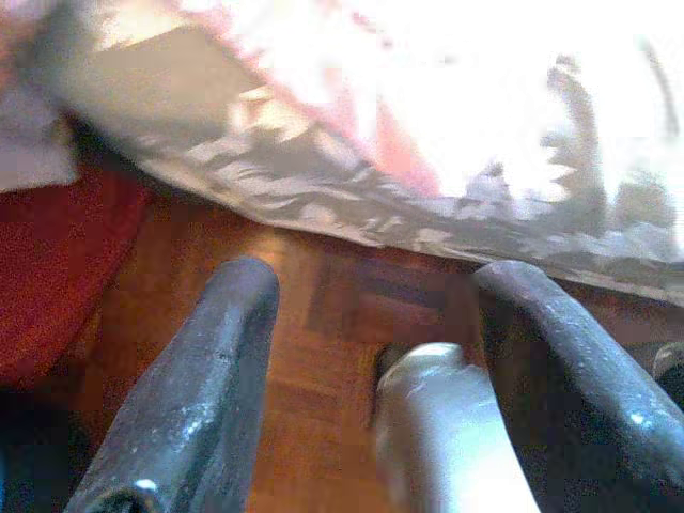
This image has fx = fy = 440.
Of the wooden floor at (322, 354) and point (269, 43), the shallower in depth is point (269, 43).
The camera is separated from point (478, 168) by 24.6 cm.
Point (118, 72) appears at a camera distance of 25.0 cm.
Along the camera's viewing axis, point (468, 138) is 22.7 cm out.
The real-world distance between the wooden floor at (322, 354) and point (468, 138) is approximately 48.1 cm.
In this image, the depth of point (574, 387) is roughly 6.2 cm.
